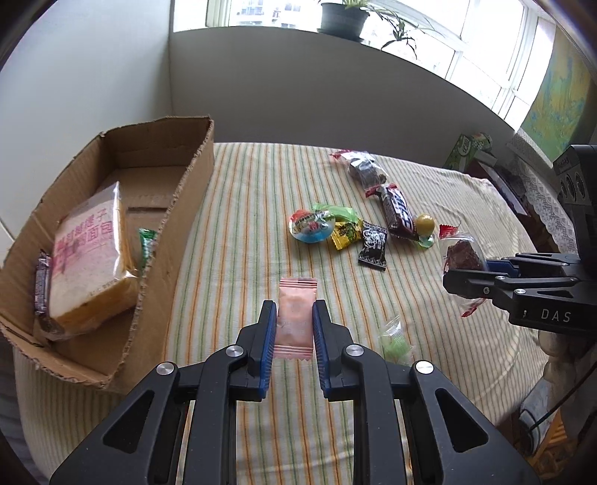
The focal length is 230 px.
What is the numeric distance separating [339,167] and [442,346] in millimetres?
248

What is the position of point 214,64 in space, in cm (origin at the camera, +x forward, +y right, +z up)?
(46.9, -22.5, 52.1)

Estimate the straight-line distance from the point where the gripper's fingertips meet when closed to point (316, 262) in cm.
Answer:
7.3

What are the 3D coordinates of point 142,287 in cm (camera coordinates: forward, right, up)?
(9.4, -7.4, -1.9)

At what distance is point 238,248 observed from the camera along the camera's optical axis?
0.629 feet

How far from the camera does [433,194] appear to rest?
30.3 centimetres

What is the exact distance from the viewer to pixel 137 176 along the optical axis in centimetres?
22.7

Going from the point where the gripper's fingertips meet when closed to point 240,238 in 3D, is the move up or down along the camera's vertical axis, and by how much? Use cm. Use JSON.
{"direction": "up", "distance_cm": 4.3}

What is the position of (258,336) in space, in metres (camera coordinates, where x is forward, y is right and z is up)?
(0.086, -0.014, -0.035)

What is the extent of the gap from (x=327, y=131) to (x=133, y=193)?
2.173 feet

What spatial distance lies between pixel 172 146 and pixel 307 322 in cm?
24.9

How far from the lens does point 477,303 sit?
0.426ft

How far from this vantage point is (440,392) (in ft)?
0.166

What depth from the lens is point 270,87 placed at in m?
0.560

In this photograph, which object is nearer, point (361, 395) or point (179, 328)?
point (361, 395)

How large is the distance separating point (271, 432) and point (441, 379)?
0.362 feet

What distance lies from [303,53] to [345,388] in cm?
72.9

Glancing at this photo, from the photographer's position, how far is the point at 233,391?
0.206 feet

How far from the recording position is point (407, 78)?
0.537 metres

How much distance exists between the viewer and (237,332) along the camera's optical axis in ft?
0.480

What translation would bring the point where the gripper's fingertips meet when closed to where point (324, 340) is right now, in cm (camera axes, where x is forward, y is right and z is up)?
(-4.4, 1.2, -0.2)

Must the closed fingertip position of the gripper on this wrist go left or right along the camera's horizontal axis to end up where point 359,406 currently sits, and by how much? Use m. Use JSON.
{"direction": "right", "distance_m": 0.019}

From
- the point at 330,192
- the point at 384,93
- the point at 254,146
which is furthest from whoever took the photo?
the point at 384,93

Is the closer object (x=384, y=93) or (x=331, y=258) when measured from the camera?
(x=331, y=258)

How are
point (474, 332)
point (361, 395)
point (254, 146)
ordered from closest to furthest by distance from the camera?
1. point (361, 395)
2. point (474, 332)
3. point (254, 146)

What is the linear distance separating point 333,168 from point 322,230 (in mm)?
133

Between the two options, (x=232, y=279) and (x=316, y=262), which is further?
(x=316, y=262)
